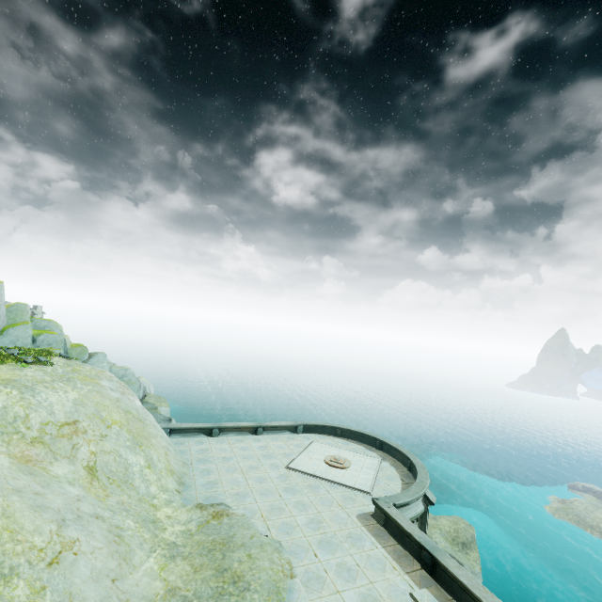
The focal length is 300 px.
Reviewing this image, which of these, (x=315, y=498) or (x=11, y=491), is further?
(x=315, y=498)

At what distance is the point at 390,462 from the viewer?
2322cm

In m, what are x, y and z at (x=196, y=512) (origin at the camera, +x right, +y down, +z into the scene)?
(-5.01, 10.08, 14.38)

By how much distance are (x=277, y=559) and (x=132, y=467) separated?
8402 mm

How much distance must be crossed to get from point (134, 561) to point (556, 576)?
4121cm

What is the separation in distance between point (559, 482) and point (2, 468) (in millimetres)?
91270

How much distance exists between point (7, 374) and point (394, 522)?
20444mm

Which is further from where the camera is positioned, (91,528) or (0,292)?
(0,292)

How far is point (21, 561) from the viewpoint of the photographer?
8.11m

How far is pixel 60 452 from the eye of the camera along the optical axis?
42.2ft

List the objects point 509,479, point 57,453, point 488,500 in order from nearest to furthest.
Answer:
point 57,453 < point 488,500 < point 509,479

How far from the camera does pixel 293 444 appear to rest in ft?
80.1

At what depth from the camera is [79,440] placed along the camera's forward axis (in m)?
13.8

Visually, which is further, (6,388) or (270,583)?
(6,388)

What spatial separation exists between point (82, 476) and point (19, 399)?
4.46 metres

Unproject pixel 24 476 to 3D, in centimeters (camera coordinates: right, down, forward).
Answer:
(-959, 609, 1045)

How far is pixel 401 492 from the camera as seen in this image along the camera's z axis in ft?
56.3

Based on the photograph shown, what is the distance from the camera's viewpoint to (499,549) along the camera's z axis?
32.3 m

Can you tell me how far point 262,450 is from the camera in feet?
74.4

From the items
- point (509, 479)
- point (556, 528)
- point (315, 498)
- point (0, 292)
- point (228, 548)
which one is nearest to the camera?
point (228, 548)

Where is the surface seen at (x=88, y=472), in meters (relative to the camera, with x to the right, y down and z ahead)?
(-9.27, 7.50, 13.16)

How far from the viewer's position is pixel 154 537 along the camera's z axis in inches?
465

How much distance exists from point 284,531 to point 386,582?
184 inches
